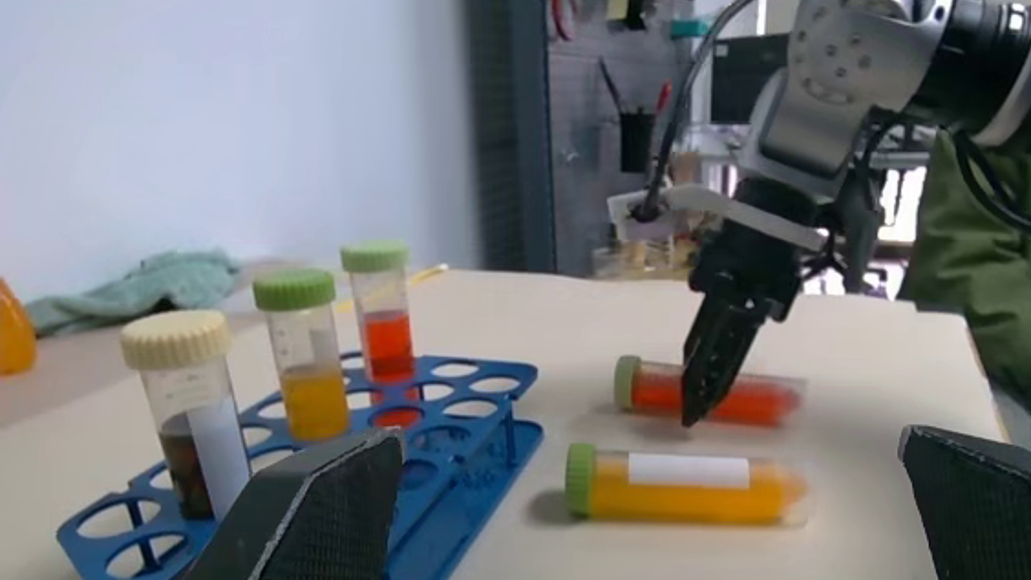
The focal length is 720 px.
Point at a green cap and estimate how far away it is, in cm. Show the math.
Position in the image: (289, 290)
Edge pixels: (254, 295), (333, 284)
Apparent size = sqrt((333 - 254)^2 + (295 - 284)^2) = 80 px
Physical size ≈ 3.3 cm
Depth = focal length * physical size / apparent size = 720 * 3.3 / 80 = 29.7 cm
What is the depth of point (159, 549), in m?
0.270
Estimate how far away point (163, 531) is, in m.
0.263
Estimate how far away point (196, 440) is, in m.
0.257
